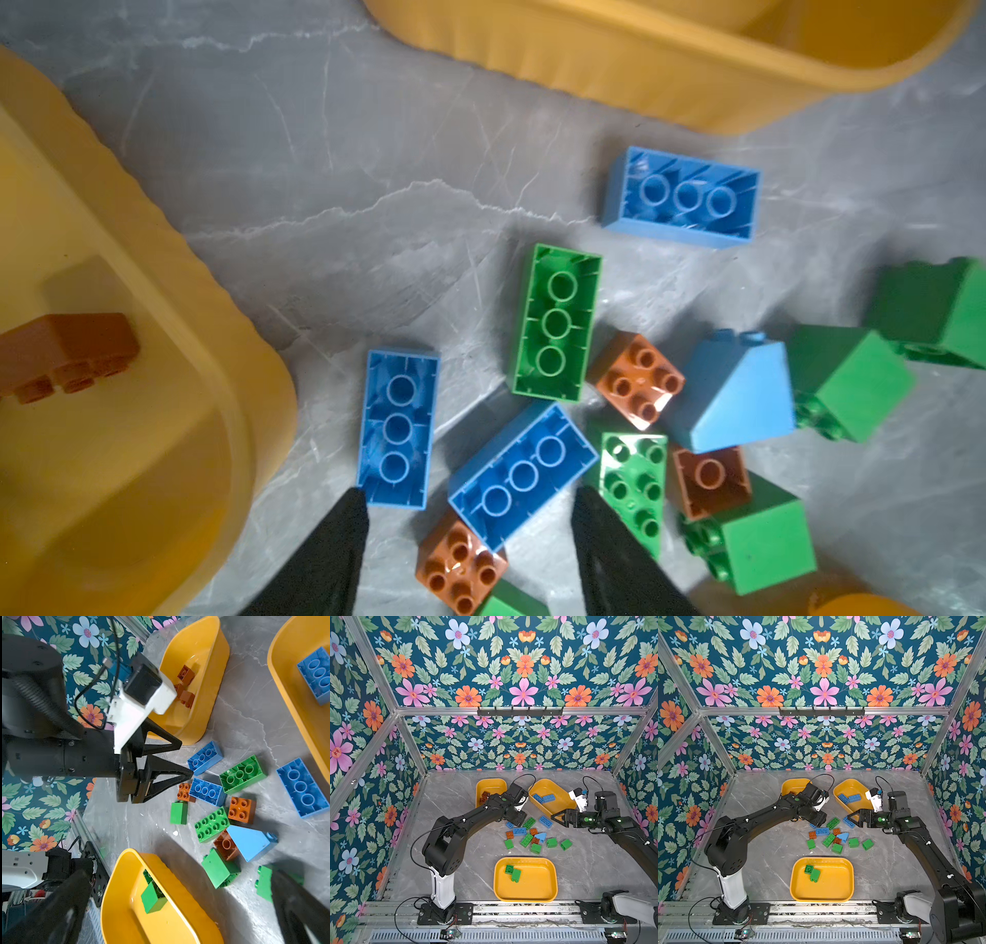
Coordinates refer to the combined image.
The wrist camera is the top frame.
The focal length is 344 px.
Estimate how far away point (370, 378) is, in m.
0.152
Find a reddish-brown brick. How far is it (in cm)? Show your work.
Location: (461, 567)
Edges: (424, 540), (490, 591)
Span in pixels = √((490 - 424)² + (591 - 540)²) = 83 px
Real span ≈ 3.7 cm
Distance = focal length · real span / span in pixels = 344 · 3.7 / 83 = 15.3 cm
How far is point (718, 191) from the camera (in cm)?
16.1
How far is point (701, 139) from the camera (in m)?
0.180
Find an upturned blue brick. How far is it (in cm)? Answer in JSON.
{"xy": [525, 475], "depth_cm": 16.3}
